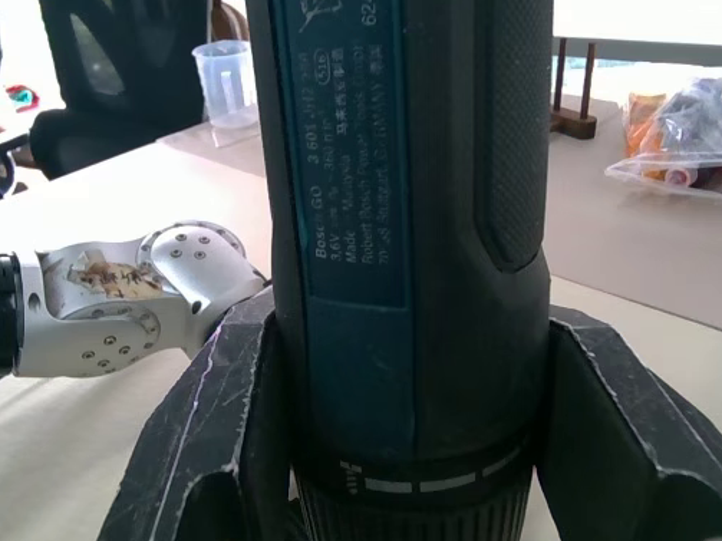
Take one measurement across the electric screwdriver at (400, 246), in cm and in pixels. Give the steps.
Actual size ≈ 3.2 cm
Opposite edges: (273, 246), (540, 246)
Size in pixels = 540 − 273 = 267 px
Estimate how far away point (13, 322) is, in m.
0.247
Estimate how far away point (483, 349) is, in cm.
6.6
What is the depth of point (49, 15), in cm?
121.0
